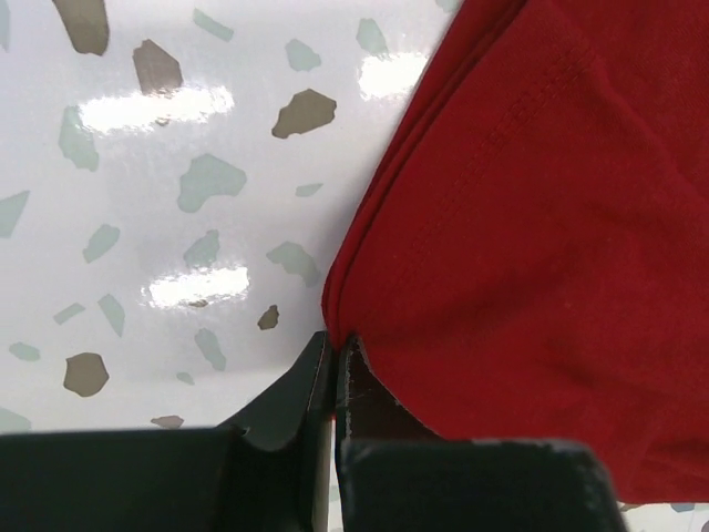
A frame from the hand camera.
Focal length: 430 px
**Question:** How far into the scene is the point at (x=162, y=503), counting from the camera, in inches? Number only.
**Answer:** 1.2

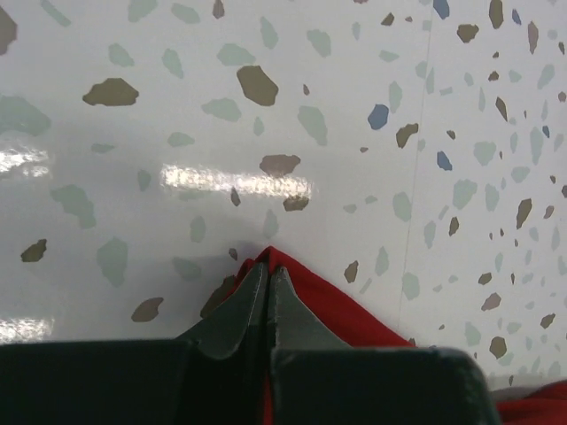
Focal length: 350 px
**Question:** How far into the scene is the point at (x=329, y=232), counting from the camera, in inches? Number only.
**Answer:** 7.2

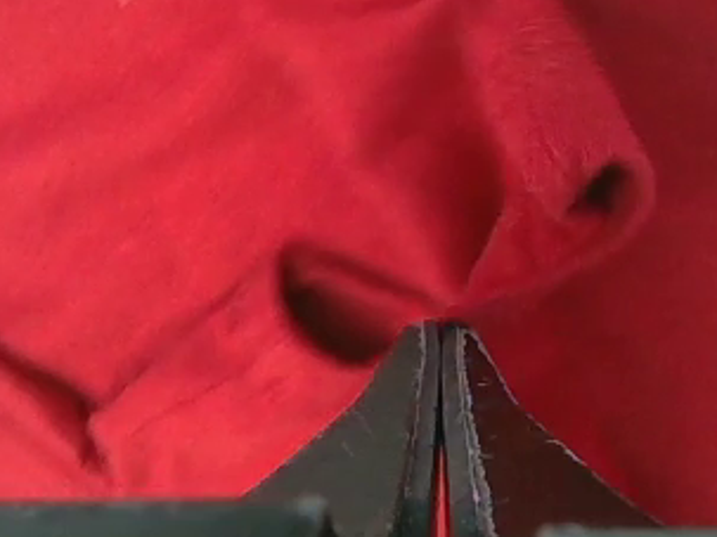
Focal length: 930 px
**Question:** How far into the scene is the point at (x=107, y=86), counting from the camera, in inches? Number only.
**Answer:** 7.9

